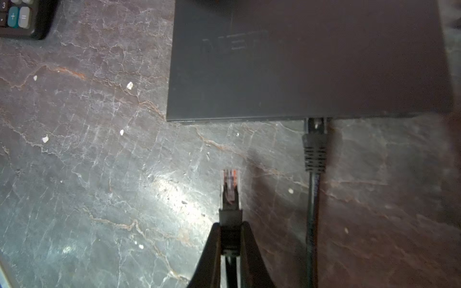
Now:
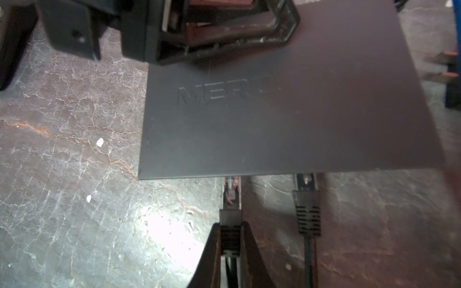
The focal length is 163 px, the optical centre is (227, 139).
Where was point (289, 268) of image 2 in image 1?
[292, 192]
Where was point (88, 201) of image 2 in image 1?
[121, 134]
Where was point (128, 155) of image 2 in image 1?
[154, 96]
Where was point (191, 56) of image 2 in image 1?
moved
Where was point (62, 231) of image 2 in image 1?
[101, 157]
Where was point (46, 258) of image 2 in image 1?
[89, 177]
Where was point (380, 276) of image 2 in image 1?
[371, 201]
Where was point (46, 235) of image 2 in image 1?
[88, 160]
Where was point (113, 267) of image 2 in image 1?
[143, 185]
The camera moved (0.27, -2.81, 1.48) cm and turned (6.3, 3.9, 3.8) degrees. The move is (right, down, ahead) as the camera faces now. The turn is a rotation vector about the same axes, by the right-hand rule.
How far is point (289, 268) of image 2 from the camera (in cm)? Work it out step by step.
In image 1: (292, 192)
Lens distortion: small, but non-square pixels can throw off triangulation
Depth by eye ≈ 9.7 cm
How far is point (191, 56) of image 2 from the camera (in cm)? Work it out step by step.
In image 1: it moved, so can't triangulate
Depth by eye ≈ 8.5 cm
